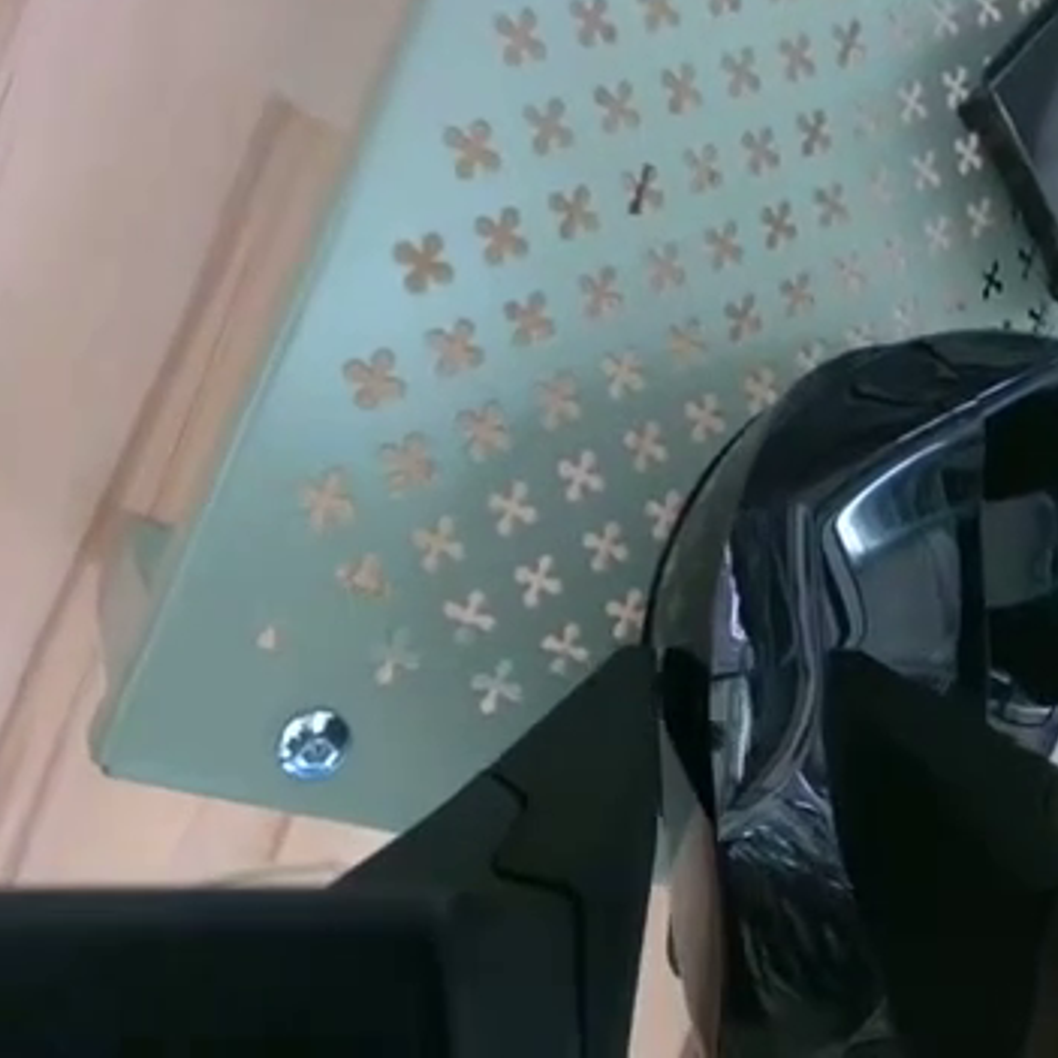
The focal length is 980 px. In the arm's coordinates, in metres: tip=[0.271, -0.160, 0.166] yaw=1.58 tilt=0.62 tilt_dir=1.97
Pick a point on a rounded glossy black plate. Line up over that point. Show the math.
Rounded glossy black plate: pixel (890, 562)
Going straight down, the gripper lands at: (745, 693)
Gap right in the image ≈ 0.020 m
Gap up in the image ≈ 0.014 m
Image right, in the arm's axes = (cos(yaw), sin(yaw)) = (cos(1.58), sin(1.58)) = (-0.009, 1.000)
Image up, in the arm's axes = (-sin(yaw), cos(yaw)) = (-1.000, -0.009)
Move = gap right * image right + gap up * image up = 0.020 * (-0.009, 1.000) + 0.014 * (-1.000, -0.009) = (-0.014, 0.020) m
New position = tip + move = (0.271, -0.160) + (-0.014, 0.020) = (0.257, -0.140) m
Length of the move = sqrt((-0.014)^2 + 0.020^2) = 0.024 m
Lined up before the move (within 0.02 m)? 0.024 >= 0.02, so no
